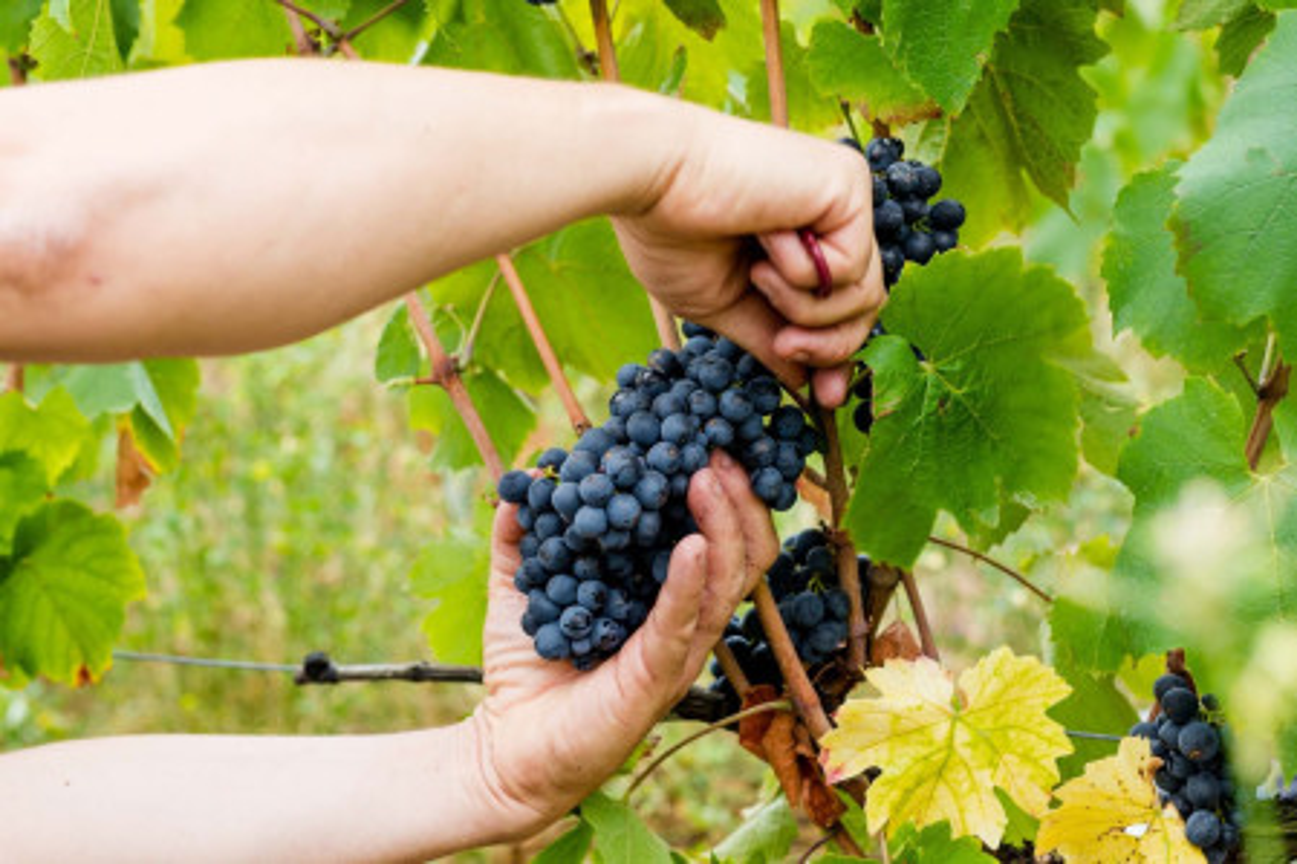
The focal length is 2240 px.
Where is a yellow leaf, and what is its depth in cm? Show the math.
Location: (954, 744)
Endpoints: (824, 761), (1061, 729)
Size in the image = √((1061 − 824)² + (761 − 729)²) = 239 px
True size ≈ 9.2 cm
Depth = focal length × true size ÷ size in the image = 2240 × 9.2 ÷ 239 = 86.2 cm
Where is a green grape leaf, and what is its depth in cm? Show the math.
Location: (969, 400)
Endpoints: (902, 564), (1021, 258)
Size in the image = √((1021 − 902)² + (564 − 258)²) = 328 px
True size ≈ 12.6 cm
Depth = focal length × true size ÷ size in the image = 2240 × 12.6 ÷ 328 = 86.0 cm
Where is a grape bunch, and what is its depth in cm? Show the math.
Location: (645, 489)
Endpoints: (524, 628), (758, 362)
Size in the image = √((758 − 524)² + (628 − 362)²) = 354 px
True size ≈ 13.5 cm
Depth = focal length × true size ÷ size in the image = 2240 × 13.5 ÷ 354 = 85.4 cm
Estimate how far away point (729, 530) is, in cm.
84.1
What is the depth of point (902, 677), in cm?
86.8
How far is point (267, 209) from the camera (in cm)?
69.9
